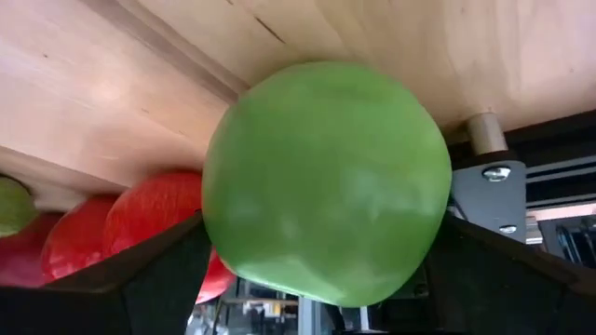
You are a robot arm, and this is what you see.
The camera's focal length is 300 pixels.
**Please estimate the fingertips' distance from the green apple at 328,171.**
around 41 millimeters

